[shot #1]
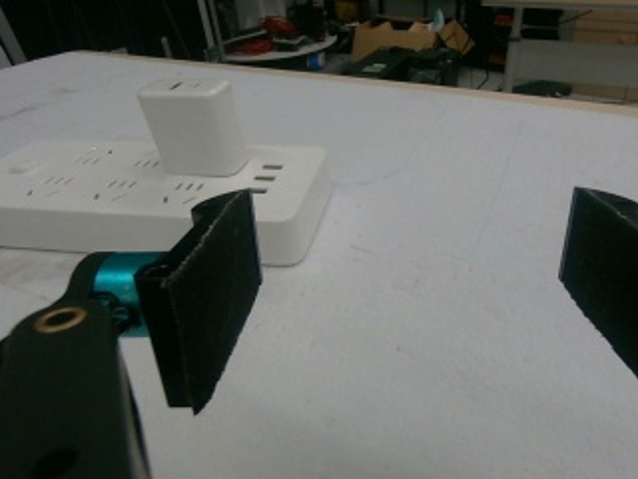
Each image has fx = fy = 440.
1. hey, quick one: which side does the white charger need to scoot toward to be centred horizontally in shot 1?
right
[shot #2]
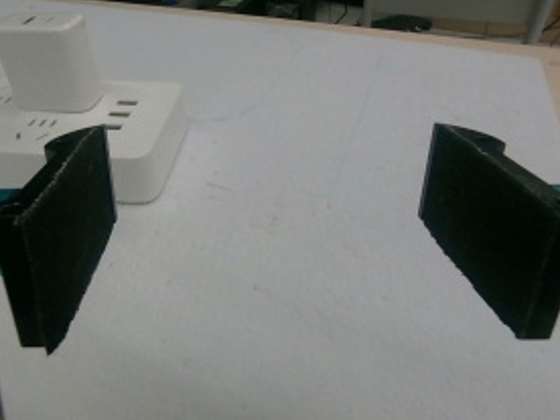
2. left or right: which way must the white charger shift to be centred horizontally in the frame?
right
